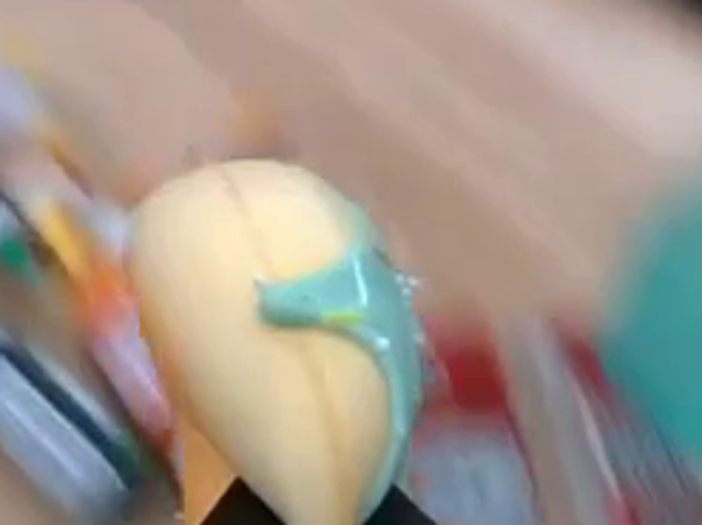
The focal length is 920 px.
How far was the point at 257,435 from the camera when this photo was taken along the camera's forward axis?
90 mm

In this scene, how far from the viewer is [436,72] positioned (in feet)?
1.572

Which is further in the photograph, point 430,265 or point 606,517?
point 430,265

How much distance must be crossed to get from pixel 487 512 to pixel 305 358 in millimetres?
243

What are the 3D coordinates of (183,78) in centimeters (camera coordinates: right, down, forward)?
(-8.3, -9.0, 45.3)

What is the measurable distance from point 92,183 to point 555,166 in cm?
21.2

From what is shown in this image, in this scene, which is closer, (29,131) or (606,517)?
(606,517)

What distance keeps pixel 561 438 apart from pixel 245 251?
26.2cm

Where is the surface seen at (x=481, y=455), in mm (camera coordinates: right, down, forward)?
(45, 69, 331)

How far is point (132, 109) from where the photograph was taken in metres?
0.435

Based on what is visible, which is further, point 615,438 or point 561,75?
point 561,75

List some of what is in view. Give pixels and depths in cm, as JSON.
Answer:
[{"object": "bun", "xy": [277, 364], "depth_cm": 9.2}]

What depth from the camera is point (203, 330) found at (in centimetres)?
9.6

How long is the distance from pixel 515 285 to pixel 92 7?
0.851 feet

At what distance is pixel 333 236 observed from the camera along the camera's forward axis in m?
0.104

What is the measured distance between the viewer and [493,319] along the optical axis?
15.26 inches

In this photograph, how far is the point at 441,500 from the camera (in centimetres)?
31.9

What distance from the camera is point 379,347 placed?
0.314 ft
